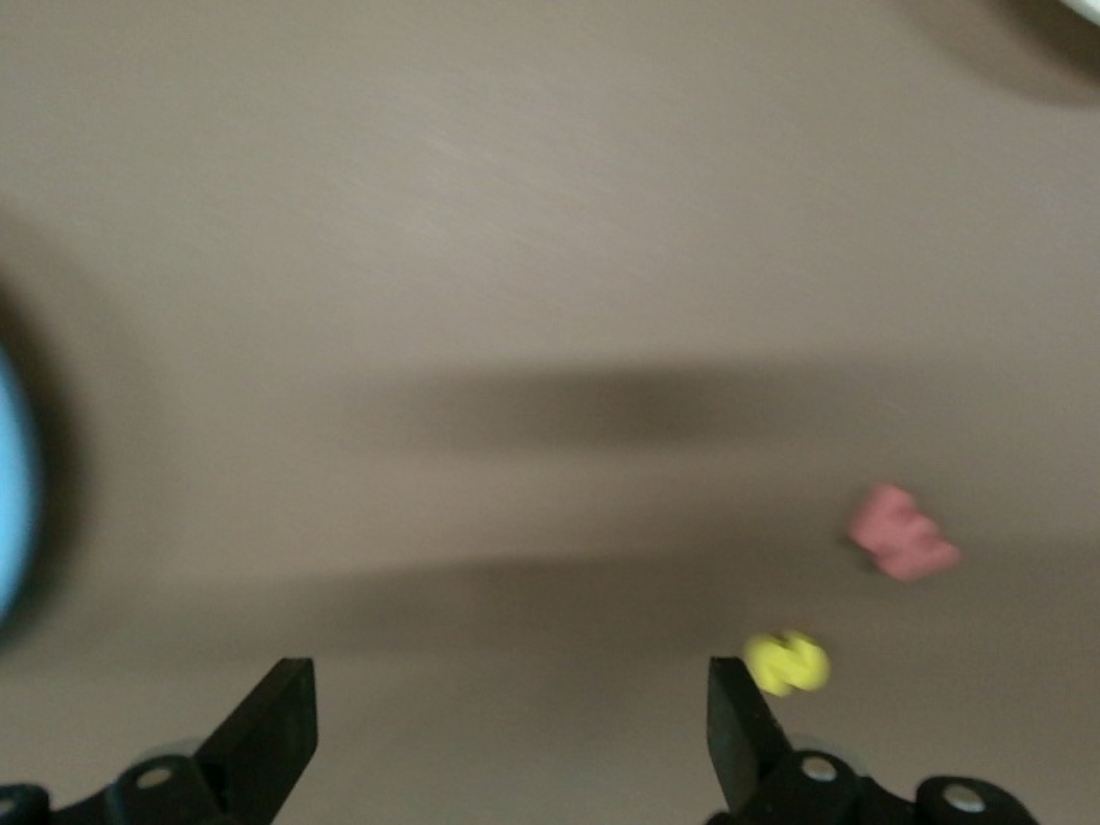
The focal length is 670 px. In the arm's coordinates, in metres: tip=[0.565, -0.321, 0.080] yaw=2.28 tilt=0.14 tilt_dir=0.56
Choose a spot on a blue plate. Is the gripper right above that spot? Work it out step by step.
Blue plate: pixel (21, 471)
Spot straight below the gripper: (532, 534)
Error right in the image ~ -0.168 m
Error up in the image ~ 0.035 m
Image right, in the arm's axes = (cos(yaw), sin(yaw)) = (cos(2.28), sin(2.28)) = (-0.651, 0.759)
Image up, in the arm's axes = (-sin(yaw), cos(yaw)) = (-0.759, -0.651)
Move = error right * image right + error up * image up = -0.168 * (-0.651, 0.759) + 0.035 * (-0.759, -0.651) = (0.083, -0.150) m
Goal = tip + move = (0.565, -0.321) + (0.083, -0.150) = (0.648, -0.471) m
Length of the move = sqrt(0.083**2 + (-0.150)**2) = 0.171 m
Lined up (within 0.02 m)? 0.171 >= 0.02, so no
